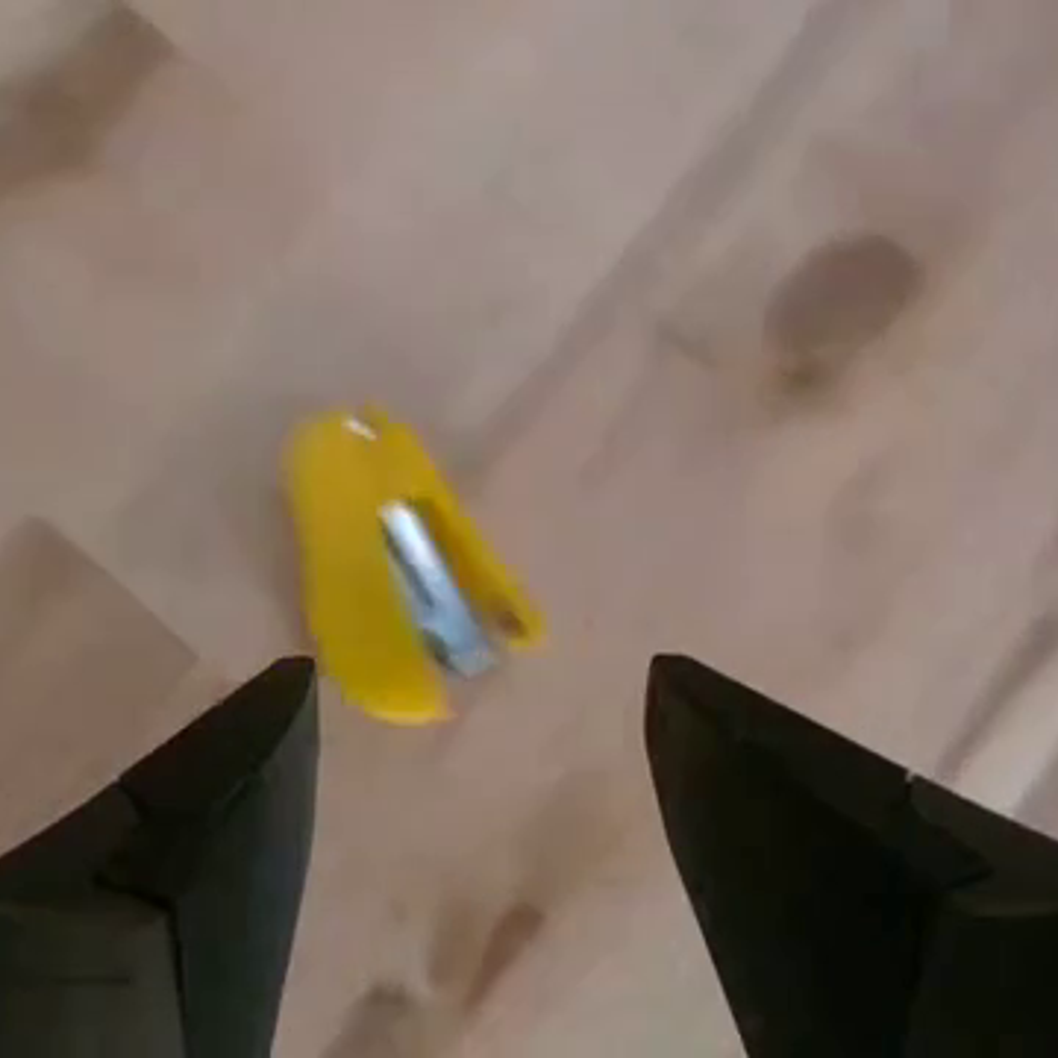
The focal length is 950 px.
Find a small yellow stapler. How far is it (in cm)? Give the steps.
Position in the image: (395, 606)
Edges: (292, 445), (455, 671)
Apparent size = √((455 - 292)² + (671 - 445)²) = 279 px
Real size ≈ 3.8 cm
Depth = focal length × real size / apparent size = 950 × 3.8 / 279 = 12.9 cm
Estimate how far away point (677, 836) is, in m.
0.096
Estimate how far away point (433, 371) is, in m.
0.141
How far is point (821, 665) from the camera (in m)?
0.141
